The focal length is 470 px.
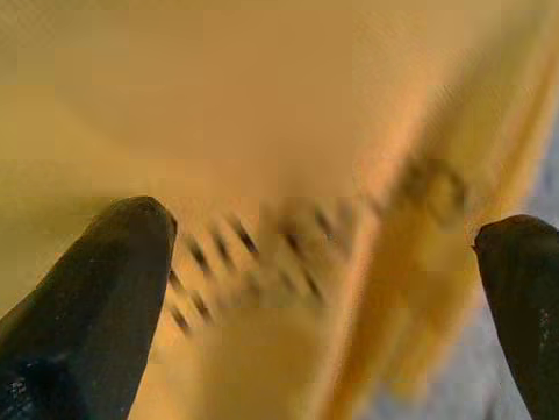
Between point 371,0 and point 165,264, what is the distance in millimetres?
63

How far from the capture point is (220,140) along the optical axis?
10.0cm

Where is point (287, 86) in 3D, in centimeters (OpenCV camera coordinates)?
(0.2, -2.5, 9.6)

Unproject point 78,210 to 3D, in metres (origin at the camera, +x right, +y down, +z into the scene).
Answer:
(-0.041, 0.000, 0.094)

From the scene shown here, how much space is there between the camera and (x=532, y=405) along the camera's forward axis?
0.082m

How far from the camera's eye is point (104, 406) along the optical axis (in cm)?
6.7

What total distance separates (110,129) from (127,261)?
0.097ft

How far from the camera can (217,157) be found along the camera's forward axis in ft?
0.335

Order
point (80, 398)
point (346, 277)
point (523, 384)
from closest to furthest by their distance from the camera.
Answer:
1. point (80, 398)
2. point (523, 384)
3. point (346, 277)

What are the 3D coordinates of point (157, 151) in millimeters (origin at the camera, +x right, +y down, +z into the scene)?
(-25, -12, 96)

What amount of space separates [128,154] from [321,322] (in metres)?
0.083

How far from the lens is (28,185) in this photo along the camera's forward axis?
9.0 cm

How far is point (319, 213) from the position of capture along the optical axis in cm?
12.1

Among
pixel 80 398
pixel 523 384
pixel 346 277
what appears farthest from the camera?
pixel 346 277

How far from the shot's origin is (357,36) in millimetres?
91

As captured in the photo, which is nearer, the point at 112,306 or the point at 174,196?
the point at 112,306

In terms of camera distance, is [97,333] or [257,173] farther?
[257,173]

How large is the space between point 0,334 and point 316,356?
11.3 cm

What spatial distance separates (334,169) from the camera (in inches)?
4.50

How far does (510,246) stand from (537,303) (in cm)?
1.0

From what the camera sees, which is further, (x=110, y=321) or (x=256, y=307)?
(x=256, y=307)

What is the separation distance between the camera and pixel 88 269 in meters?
0.070
